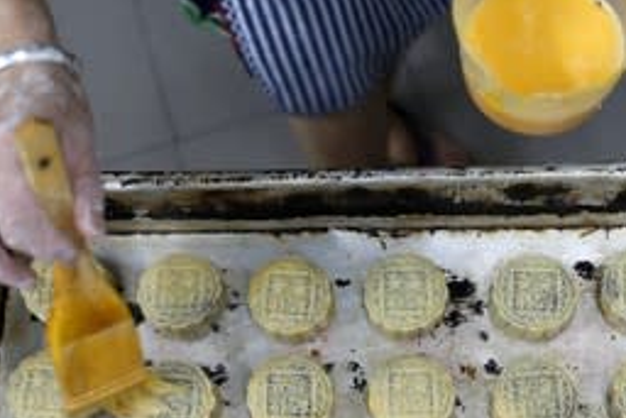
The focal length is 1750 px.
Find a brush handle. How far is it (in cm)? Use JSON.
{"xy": [47, 174], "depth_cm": 113.1}
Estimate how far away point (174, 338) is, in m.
1.337
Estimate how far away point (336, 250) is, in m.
1.370
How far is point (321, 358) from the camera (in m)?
1.344
